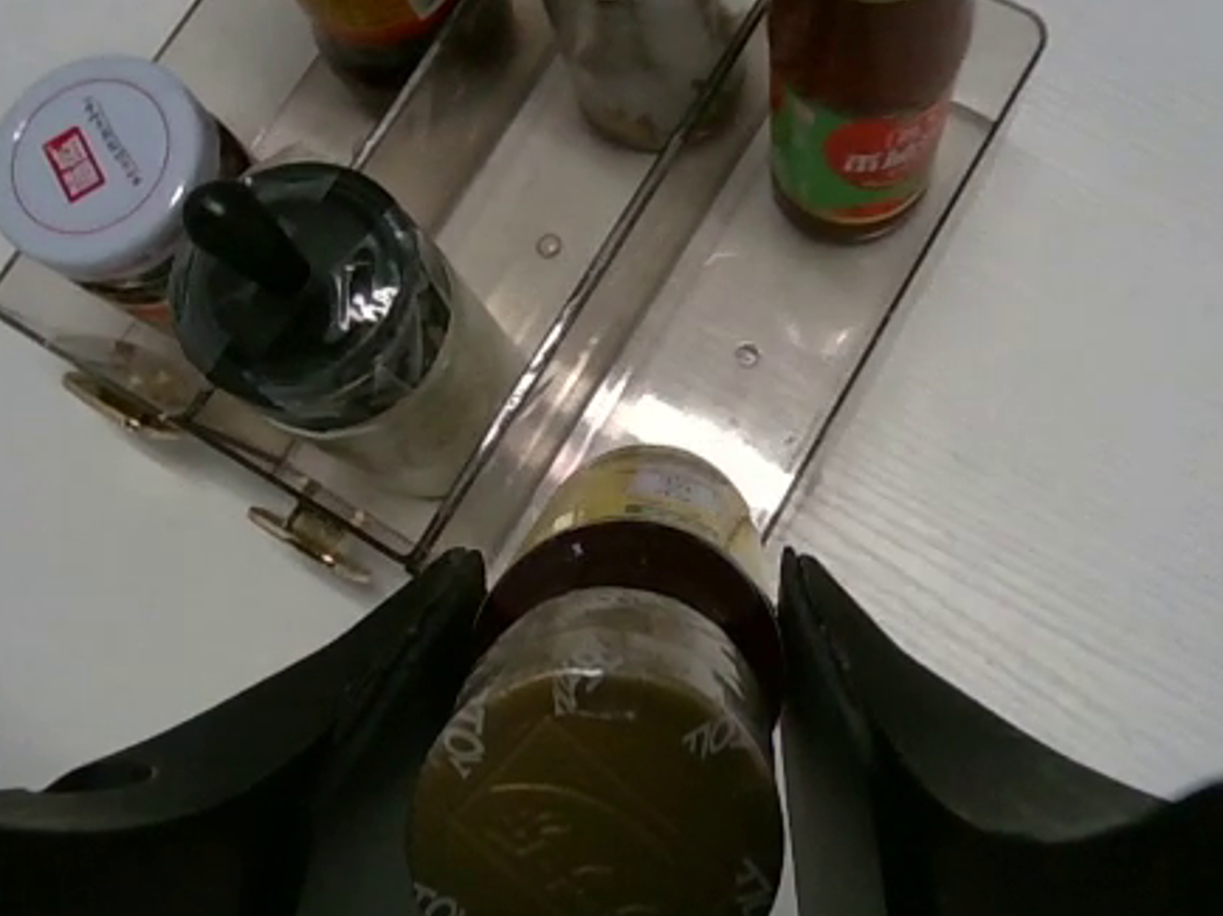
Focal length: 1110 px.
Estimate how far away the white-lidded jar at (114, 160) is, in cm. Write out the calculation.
True size: about 6.0 cm
Edges: (59, 272), (161, 67)
Size in the image = sqrt((161 - 59)^2 + (272 - 67)^2) = 229 px
Distance = focal length * true size / size in the image = 1110 * 6.0 / 229 = 29.1 cm
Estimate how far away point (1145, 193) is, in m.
0.36
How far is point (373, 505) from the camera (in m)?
0.36
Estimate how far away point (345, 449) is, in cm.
28.8
